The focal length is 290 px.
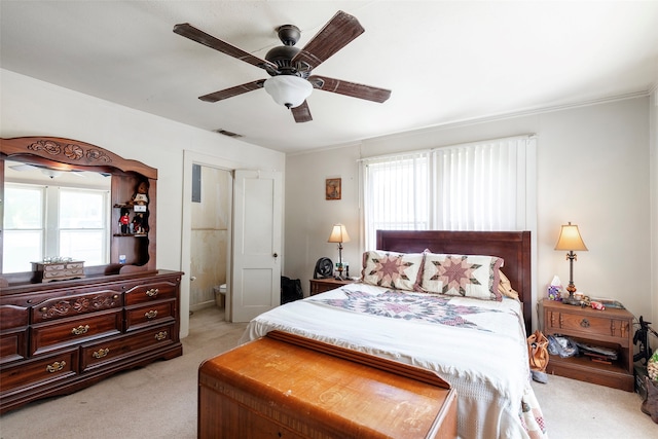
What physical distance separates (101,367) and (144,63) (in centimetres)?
244

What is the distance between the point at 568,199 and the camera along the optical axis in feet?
9.43

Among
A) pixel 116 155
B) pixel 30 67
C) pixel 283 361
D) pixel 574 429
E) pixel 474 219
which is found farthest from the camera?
pixel 474 219

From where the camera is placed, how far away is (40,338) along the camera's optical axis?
2.14m

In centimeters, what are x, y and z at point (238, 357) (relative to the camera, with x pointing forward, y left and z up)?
(146, 45, -68)

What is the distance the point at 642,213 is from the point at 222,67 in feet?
12.3

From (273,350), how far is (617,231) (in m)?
3.17

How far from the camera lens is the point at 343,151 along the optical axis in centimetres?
438

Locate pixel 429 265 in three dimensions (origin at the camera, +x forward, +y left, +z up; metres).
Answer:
(2.96, -1.01, -0.46)

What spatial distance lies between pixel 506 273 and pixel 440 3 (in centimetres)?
256

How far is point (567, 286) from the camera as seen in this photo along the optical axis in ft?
9.27

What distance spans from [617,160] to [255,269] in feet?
13.7

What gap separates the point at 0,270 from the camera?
2.22 meters

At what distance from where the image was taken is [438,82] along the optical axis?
8.11 ft

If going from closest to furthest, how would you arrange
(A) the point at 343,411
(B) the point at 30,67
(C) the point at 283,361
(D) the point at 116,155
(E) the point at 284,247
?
(A) the point at 343,411, (C) the point at 283,361, (B) the point at 30,67, (D) the point at 116,155, (E) the point at 284,247

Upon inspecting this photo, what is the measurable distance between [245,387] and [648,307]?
11.2 feet

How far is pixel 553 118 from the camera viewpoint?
2959 mm

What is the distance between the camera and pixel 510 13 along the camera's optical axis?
1.66 m

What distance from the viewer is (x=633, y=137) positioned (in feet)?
8.66

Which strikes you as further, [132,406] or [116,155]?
[116,155]

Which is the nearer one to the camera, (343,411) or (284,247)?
(343,411)

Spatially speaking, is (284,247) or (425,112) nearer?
(425,112)

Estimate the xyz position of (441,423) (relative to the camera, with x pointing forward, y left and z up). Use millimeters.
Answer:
(988, -377, -682)
